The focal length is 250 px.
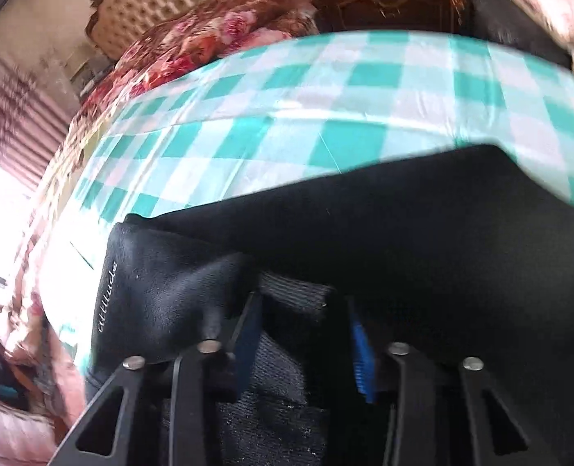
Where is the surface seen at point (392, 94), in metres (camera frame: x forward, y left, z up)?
(0.208, -0.102, 0.138)

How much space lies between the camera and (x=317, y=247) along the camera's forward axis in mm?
152

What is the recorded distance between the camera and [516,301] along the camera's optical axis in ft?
0.293

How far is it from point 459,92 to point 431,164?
136 mm

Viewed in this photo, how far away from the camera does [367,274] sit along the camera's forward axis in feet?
0.440

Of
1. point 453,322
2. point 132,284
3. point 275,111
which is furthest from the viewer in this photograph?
point 275,111

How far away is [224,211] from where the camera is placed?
0.192m

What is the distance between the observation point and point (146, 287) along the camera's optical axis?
163 mm

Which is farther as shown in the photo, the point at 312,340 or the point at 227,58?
the point at 227,58

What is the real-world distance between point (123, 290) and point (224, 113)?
0.242 m

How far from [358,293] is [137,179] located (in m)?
0.347

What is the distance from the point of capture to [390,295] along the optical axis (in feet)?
0.409

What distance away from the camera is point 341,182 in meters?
0.162

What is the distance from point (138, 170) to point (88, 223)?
155 mm

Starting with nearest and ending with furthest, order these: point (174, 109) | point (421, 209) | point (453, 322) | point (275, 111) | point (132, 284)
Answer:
point (453, 322) < point (421, 209) < point (132, 284) < point (275, 111) < point (174, 109)

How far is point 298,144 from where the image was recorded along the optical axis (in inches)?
8.76

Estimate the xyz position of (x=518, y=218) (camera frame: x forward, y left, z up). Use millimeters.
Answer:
(101, -133, 9)

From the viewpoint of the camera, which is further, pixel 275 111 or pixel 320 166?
pixel 275 111

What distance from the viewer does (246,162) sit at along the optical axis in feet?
0.785

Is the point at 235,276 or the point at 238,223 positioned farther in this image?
the point at 238,223

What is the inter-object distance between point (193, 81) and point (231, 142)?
0.950ft

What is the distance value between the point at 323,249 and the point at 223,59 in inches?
18.44

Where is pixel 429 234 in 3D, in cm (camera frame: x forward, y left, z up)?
(12.7, -8.0, -0.1)
